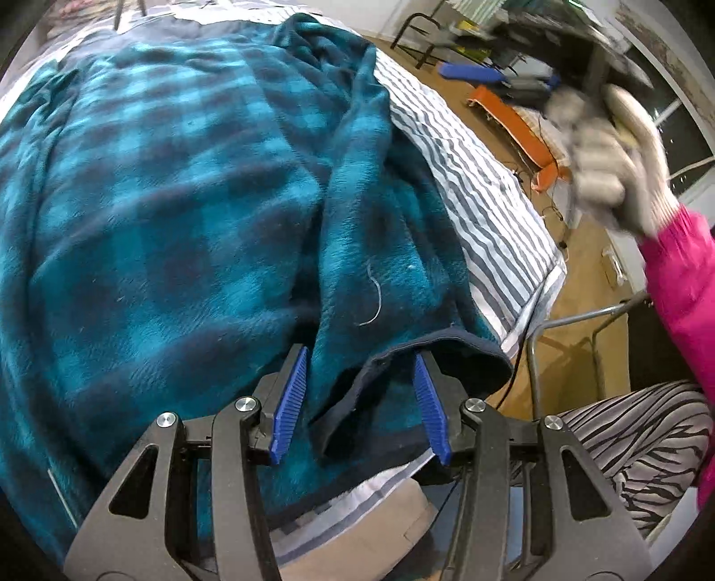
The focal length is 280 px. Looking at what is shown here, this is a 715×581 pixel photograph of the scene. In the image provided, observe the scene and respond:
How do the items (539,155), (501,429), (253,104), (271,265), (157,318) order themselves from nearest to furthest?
1. (501,429)
2. (157,318)
3. (271,265)
4. (253,104)
5. (539,155)

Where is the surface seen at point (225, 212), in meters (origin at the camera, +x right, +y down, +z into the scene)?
(-0.078, -0.042, 0.144)

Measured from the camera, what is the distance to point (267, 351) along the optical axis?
122 millimetres

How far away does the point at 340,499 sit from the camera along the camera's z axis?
115 mm

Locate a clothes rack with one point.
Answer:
(481, 10)

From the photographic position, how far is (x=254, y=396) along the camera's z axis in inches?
3.14

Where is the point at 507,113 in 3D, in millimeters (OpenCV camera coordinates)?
(883, -1010, 1215)

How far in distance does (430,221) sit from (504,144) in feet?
5.56

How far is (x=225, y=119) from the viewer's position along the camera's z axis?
0.17 metres

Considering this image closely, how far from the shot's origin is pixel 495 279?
0.23 meters

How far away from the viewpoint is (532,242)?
12.10 inches

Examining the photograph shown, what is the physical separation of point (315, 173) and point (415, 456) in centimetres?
18.8

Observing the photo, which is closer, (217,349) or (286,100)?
(217,349)

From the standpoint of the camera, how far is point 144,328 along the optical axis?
0.10 meters

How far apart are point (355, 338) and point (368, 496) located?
0.09 metres

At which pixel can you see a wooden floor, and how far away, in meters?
(581, 250), 1.384 meters

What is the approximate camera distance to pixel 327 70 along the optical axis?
0.790 ft

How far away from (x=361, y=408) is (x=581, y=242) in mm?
2060

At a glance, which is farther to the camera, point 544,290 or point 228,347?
point 544,290
